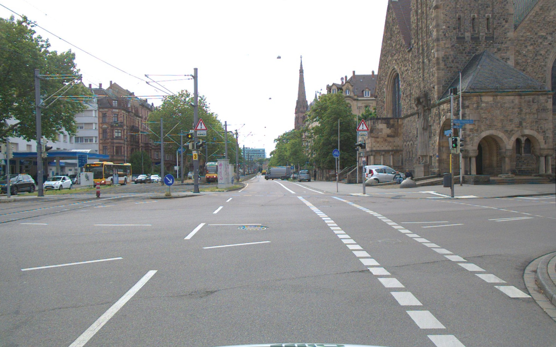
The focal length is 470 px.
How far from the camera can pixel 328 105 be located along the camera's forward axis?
7025 cm

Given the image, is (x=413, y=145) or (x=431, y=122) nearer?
(x=431, y=122)

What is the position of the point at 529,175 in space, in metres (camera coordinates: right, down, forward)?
(19.94, 0.38, 37.73)

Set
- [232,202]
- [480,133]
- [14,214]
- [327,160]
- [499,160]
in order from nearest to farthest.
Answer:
[14,214]
[232,202]
[480,133]
[499,160]
[327,160]

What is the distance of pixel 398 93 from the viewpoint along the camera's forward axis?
2186 inches

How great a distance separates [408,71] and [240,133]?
29.2 metres

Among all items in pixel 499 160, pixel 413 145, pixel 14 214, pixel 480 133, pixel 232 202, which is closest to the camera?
pixel 14 214

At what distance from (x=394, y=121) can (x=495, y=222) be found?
131 ft

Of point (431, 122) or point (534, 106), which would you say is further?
point (431, 122)

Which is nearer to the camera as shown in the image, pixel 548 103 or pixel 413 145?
pixel 548 103

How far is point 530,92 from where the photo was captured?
3625 cm

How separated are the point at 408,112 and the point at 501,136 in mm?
14280

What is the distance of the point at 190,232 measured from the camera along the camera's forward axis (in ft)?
36.4

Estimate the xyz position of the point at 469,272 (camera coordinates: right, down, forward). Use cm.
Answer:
(269, 140, 674)

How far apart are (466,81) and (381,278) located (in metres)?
35.3

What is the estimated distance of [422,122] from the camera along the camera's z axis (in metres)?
44.1

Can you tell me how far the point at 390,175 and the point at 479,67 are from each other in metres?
11.7

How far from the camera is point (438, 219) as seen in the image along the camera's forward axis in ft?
44.6

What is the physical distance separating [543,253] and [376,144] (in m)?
43.9

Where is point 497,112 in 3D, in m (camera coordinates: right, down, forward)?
(16.69, -4.29, 36.24)

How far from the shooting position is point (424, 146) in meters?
44.2

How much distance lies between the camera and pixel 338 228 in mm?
11809

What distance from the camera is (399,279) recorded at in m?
6.37
